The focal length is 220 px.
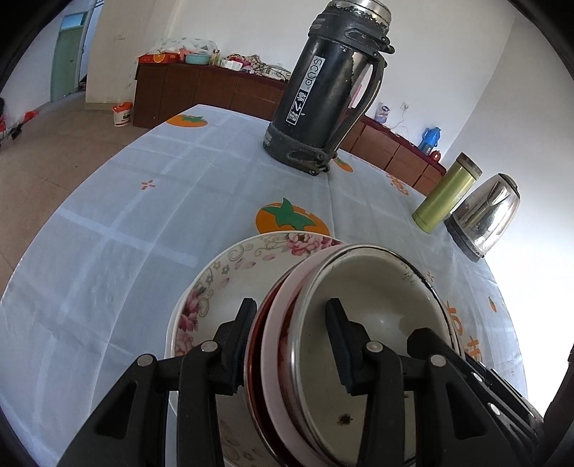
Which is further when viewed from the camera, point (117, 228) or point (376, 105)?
point (376, 105)

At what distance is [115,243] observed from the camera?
15.6 centimetres

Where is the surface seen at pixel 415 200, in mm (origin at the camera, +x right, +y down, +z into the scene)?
(339, -125, 513)

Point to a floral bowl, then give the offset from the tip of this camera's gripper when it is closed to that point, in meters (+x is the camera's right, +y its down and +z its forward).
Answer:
(233,272), offset (-0.039, -0.017, 0.023)

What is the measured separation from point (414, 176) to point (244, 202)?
2328 millimetres

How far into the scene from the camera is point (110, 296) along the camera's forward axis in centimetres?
12.7

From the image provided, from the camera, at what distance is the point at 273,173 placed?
0.322m

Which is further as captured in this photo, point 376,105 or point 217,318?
point 376,105

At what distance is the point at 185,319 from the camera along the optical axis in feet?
0.366

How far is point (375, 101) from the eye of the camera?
72.35 inches

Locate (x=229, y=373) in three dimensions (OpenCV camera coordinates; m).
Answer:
(-0.021, 0.044, 0.067)

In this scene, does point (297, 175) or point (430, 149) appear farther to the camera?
point (430, 149)

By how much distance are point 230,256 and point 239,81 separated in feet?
6.773

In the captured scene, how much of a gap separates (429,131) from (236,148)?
102.20 inches

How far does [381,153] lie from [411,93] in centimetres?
88.0

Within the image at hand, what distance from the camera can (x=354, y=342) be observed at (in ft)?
0.266

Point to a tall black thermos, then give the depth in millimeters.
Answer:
(323, 89), 260 millimeters

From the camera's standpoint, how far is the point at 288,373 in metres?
0.065

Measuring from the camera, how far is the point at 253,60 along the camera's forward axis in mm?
1600
